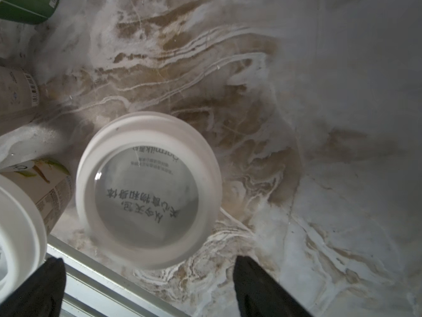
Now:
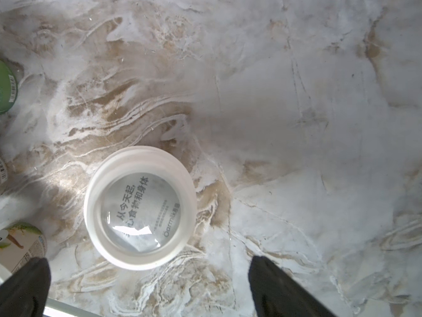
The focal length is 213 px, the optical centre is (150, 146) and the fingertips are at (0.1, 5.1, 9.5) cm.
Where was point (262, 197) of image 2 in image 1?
[344, 179]
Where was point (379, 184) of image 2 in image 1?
out of view
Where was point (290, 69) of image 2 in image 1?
out of view
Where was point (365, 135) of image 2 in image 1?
out of view
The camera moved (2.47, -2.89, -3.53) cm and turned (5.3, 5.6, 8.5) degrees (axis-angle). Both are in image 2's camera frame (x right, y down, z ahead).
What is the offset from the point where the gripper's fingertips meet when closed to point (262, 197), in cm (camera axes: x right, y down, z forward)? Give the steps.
Same point in image 1: (344, 179)
Lens distortion: small
Corrected for the turn = (344, 179) rotated by (-5.3, -5.6, -8.5) degrees = (315, 170)
Disparity in x = 315 - 262 = 53 px
Pixels from centre = 315 - 150 = 165 px
Depth = (focal length * move right - pixels from centre * move ahead) / disparity = (213 * 2.47 - 165 * (-3.53)) / 53 = (526.11 - (-582.45)) / 53 = 1108.56 / 53 = 20.9 cm
Right of the camera: about 11.1 cm
Down from the camera: about 4.6 cm
Offset = (right, down, depth) - fingertips = (11.1, 4.6, 20.9) - (0.1, 5.1, 9.5) = (11.0, -0.5, 11.4) cm
Between the fingers? no
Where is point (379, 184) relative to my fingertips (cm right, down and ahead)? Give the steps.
Same point in image 1: out of view, so can't triangulate
Depth by eye: about 21.4 cm
Right of the camera: about 23.2 cm
Down from the camera: about 3.5 cm
Offset = (right, down, depth) - fingertips = (23.2, 3.5, 21.4) - (0.1, 5.1, 9.5) = (23.1, -1.6, 11.9) cm
Between the fingers? no
